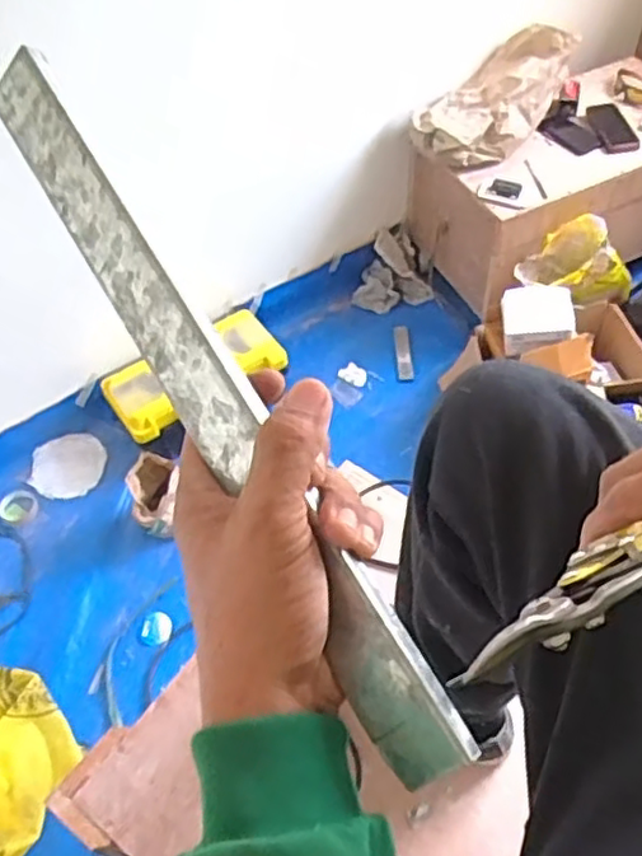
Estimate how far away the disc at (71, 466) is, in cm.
186.0
